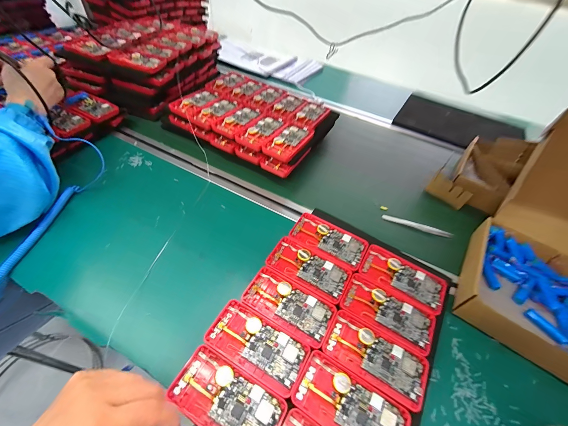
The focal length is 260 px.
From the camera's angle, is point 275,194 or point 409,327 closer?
point 409,327

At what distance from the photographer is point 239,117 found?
22.48 inches

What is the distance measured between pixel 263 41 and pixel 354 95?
1.14 metres

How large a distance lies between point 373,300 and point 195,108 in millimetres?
528

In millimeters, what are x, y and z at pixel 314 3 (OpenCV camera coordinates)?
(208, -1415, 1728)

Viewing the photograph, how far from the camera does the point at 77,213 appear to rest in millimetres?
453

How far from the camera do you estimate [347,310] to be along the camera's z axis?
35.1 cm

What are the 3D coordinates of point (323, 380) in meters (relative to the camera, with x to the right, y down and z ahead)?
(0.046, 0.195, 0.297)

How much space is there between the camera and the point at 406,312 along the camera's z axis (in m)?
0.36

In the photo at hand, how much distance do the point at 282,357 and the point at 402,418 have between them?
143mm

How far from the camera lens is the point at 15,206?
1.206ft

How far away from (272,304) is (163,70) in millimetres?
623

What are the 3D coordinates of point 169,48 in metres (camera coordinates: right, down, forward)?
(-0.305, -0.438, 0.681)

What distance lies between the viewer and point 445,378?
325 millimetres

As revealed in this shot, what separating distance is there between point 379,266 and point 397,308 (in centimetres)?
6.4

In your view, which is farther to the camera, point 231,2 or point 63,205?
point 231,2

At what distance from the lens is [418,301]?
0.37 m

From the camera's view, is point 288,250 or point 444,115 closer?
point 288,250

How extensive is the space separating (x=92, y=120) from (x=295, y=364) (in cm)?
62.4

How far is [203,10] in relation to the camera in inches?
41.64

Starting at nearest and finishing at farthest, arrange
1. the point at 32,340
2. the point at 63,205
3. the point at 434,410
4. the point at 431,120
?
the point at 434,410
the point at 63,205
the point at 431,120
the point at 32,340

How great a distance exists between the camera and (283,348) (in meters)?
0.32

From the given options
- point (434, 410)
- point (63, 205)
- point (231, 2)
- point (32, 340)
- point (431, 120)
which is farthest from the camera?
point (231, 2)
